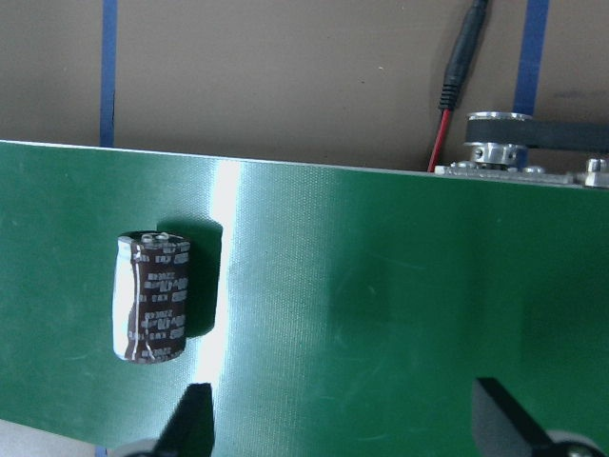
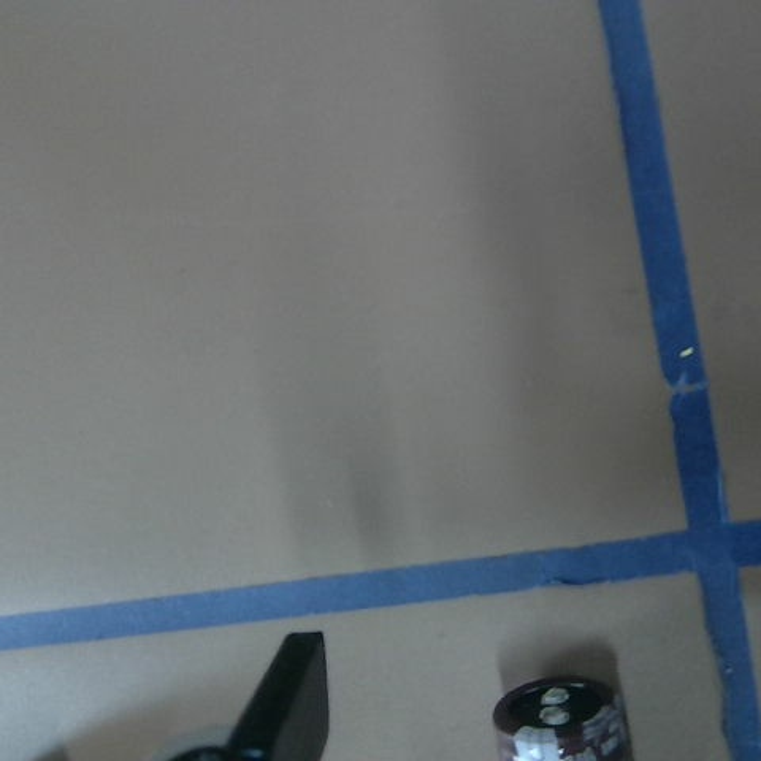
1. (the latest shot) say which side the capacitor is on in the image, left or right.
right
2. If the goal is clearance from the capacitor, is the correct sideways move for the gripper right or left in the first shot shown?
right
